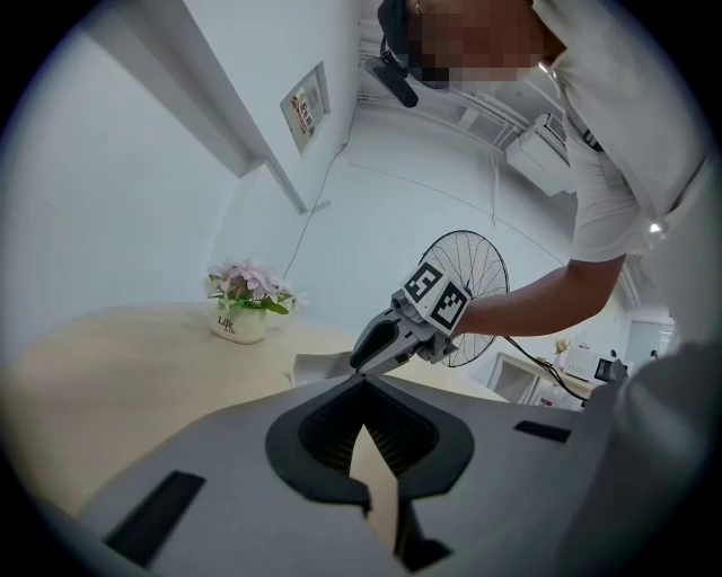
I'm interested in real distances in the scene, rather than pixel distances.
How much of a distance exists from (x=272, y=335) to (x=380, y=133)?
210.4 cm

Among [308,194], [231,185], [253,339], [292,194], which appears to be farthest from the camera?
[308,194]

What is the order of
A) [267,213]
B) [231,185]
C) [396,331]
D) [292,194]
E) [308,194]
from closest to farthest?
[396,331] → [231,185] → [267,213] → [292,194] → [308,194]

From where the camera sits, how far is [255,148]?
2.245 ft

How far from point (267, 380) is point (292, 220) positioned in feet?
4.682

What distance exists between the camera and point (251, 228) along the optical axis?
2.944 ft

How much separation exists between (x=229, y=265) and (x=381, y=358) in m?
0.317

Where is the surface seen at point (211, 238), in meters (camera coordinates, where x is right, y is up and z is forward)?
(-0.775, 0.255, 0.707)

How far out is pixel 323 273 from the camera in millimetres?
1504

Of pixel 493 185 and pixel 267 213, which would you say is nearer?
pixel 267 213

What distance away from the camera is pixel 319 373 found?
27.5 centimetres

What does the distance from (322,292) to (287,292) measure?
1.127 m

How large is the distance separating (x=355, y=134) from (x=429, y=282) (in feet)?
6.689

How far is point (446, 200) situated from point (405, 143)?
0.754 meters

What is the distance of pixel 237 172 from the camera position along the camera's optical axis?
693 millimetres

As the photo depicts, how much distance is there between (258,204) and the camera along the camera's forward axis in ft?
2.886

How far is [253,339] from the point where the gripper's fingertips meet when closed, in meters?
0.337

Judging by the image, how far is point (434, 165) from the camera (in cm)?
148.1

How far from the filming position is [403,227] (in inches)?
59.39

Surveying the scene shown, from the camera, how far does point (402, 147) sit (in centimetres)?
146.3

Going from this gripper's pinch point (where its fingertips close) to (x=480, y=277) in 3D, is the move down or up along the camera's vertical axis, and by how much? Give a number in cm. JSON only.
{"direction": "up", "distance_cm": 10.9}

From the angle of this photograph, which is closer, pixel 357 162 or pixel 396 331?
pixel 396 331

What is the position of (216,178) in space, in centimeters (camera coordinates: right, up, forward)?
(-69.4, 52.5, 59.1)

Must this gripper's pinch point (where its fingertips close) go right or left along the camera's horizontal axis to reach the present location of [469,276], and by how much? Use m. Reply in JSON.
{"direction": "right", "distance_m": 0.649}

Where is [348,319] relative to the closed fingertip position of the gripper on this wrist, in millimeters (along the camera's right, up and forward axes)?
(-115, -245, 1423)

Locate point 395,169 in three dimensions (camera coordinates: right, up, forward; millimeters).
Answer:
(354, 1170, 1478)

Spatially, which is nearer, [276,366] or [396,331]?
[396,331]
